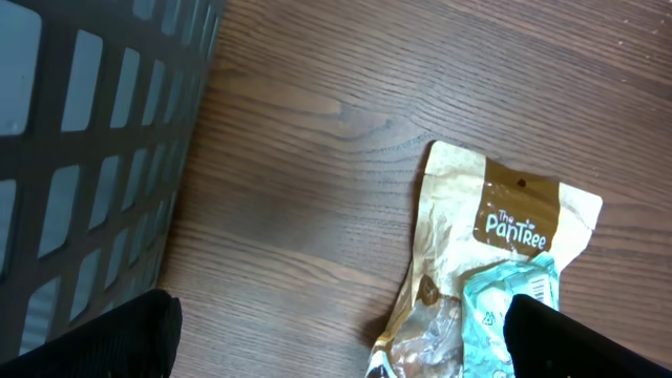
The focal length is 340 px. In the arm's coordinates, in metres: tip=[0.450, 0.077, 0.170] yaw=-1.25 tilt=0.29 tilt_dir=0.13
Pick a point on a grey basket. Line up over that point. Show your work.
Grey basket: at (74, 182)
Where the gripper would land: (324, 195)
Offset right in the picture ≈ -0.084 m
Offset up in the picture ≈ 0.033 m
Picture right, in the arm's axes = (cos(yaw), sin(yaw)) = (cos(-1.25), sin(-1.25)) = (0.315, -0.949)
Picture up, in the arm's axes = (-sin(yaw), cos(yaw)) = (0.949, 0.315)
Move = offset right × picture right + offset up × picture up = -0.084 × (0.315, -0.949) + 0.033 × (0.949, 0.315) = (0.005, 0.090) m
Goal = tip + move = (0.450, 0.077) + (0.005, 0.090) = (0.455, 0.167) m
Length of the move = √(0.005² + 0.090²) = 0.090 m
Lined up before moving (within 0.02 m)? 0.090 ≥ 0.02, so no
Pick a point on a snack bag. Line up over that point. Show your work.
Snack bag: at (500, 214)
Where the gripper would land: (324, 195)
Offset right in the picture ≈ 0.129 m
Offset up in the picture ≈ -0.009 m
Picture right, in the arm's axes = (cos(yaw), sin(yaw)) = (cos(-1.25), sin(-1.25)) = (0.315, -0.949)
Picture up, in the arm's axes = (-sin(yaw), cos(yaw)) = (0.949, 0.315)
Move = offset right × picture right + offset up × picture up = 0.129 × (0.315, -0.949) + (-0.009) × (0.949, 0.315) = (0.032, -0.125) m
Goal = tip + move = (0.450, 0.077) + (0.032, -0.125) = (0.482, -0.048) m
Length of the move = √(0.032² + (-0.125)²) = 0.129 m
Lined up before moving (within 0.02 m)? 0.129 ≥ 0.02, so no
